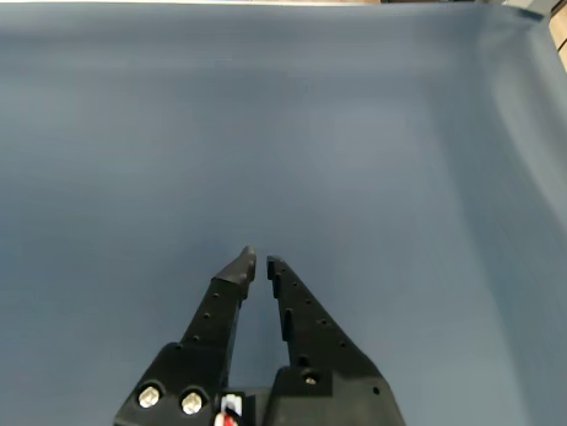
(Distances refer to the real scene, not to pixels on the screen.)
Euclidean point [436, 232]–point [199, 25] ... 23.6 cm.
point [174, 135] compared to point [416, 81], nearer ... Point [174, 135].
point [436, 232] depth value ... 21.4 cm.
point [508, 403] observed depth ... 19.1 cm.
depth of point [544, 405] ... 19.2 cm.
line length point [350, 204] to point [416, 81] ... 12.1 cm.
